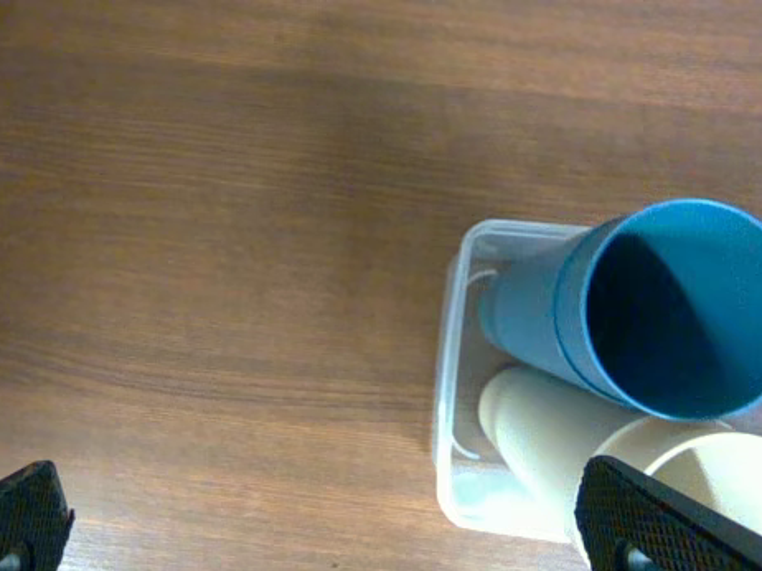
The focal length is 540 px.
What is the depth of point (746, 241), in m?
0.22
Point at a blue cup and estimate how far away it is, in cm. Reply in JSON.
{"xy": [653, 311], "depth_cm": 29.5}
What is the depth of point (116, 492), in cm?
41.5
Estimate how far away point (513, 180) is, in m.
0.42
